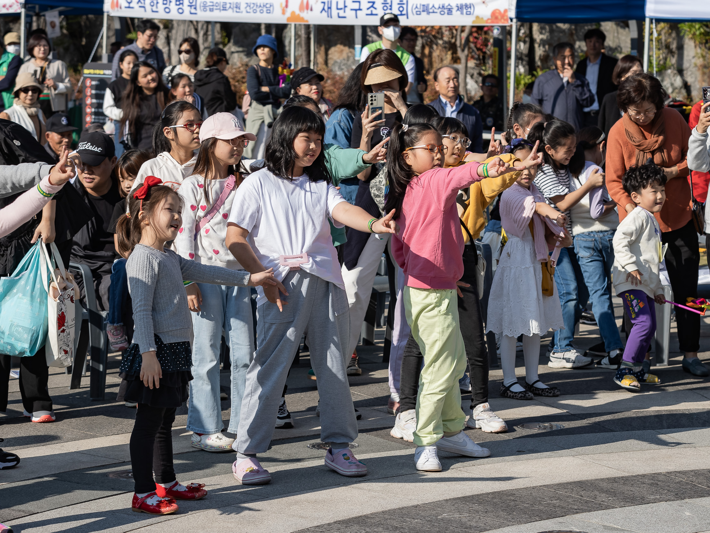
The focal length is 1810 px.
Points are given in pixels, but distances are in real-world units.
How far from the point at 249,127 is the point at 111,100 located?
2790mm

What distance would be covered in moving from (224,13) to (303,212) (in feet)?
53.1

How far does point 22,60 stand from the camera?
84.0ft

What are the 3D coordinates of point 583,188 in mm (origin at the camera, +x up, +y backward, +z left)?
(583, -13448, -1704)

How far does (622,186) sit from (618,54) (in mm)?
36272

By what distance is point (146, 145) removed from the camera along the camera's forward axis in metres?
19.4

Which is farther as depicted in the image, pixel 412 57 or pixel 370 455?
pixel 412 57

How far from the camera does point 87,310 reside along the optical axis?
42.4ft

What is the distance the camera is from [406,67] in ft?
66.4

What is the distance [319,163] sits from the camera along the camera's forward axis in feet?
31.5

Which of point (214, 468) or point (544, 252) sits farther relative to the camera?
point (544, 252)

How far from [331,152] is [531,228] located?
2.29 m

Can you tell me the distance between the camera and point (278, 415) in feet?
36.7

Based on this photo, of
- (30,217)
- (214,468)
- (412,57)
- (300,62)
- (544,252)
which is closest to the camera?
(30,217)

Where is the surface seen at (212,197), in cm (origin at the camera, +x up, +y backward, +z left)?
(38, -1003, 79)

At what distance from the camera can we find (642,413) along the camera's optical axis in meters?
12.0

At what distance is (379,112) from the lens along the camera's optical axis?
11.2 meters

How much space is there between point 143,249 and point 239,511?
4.23ft

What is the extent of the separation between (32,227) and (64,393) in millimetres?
1783

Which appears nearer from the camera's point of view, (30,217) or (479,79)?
(30,217)

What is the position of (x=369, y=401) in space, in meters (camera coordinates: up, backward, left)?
(-0.93, -12.52, -0.10)

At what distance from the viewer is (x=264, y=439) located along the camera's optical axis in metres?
9.15

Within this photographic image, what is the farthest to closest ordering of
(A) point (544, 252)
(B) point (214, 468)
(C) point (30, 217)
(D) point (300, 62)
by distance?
(D) point (300, 62), (A) point (544, 252), (B) point (214, 468), (C) point (30, 217)
